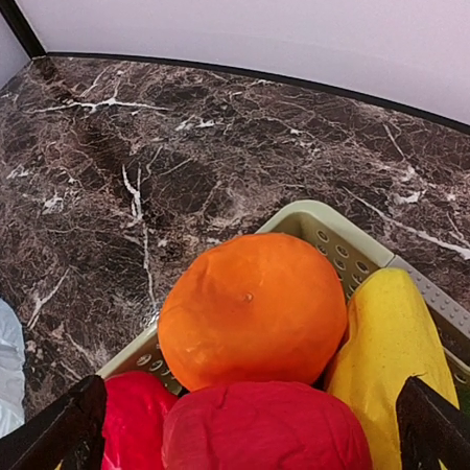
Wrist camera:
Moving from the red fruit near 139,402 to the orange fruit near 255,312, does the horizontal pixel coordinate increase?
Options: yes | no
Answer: yes
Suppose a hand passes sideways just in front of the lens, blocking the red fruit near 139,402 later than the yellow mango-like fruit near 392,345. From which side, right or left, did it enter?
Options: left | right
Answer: right
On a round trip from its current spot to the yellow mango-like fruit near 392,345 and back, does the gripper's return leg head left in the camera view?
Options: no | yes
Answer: yes
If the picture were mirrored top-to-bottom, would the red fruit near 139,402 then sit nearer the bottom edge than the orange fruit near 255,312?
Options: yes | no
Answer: no
